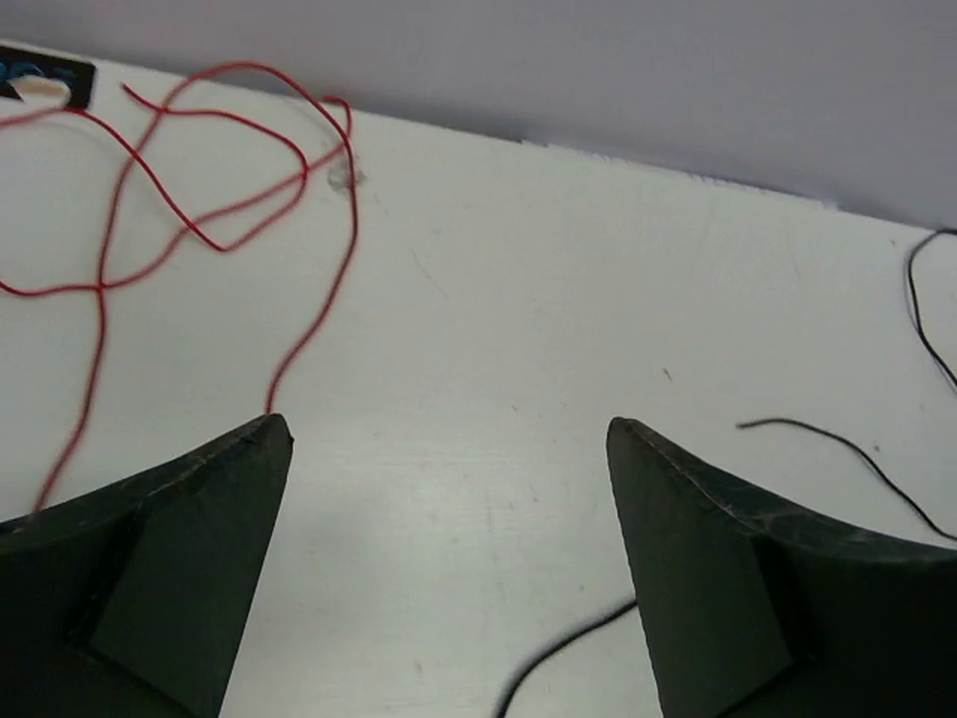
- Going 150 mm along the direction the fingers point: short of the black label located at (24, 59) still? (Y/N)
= Y.
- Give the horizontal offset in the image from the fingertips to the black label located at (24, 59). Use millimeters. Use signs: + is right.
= -257
